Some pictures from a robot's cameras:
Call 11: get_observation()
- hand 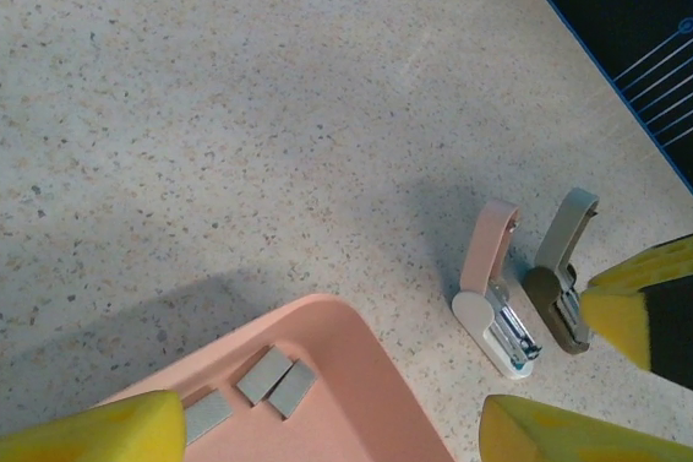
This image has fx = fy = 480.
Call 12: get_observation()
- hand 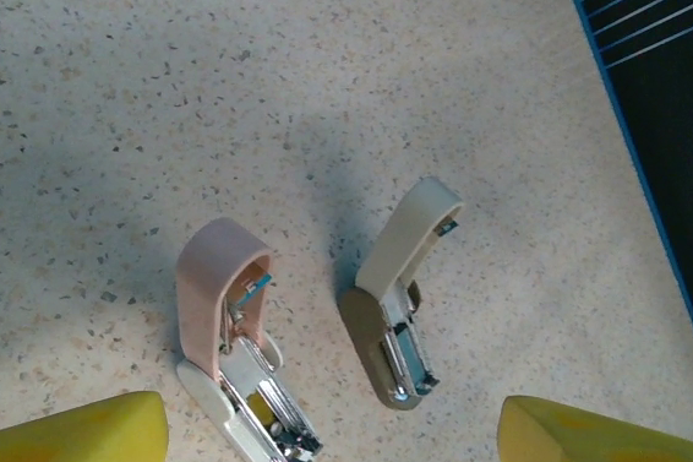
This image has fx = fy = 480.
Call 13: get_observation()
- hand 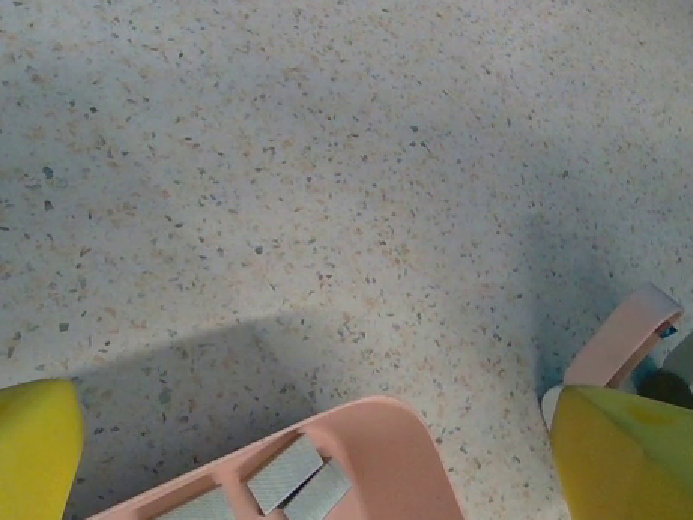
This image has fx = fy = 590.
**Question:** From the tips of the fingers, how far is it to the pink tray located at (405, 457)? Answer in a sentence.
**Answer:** The fingertips are 11.1 centimeters from the pink tray located at (405, 457).

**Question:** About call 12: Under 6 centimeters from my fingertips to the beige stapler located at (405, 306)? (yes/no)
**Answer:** no

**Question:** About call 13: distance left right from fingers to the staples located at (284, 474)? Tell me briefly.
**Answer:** 1.0 centimeters left.

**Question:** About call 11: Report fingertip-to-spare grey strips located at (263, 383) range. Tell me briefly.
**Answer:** Close to 12.1 centimeters.

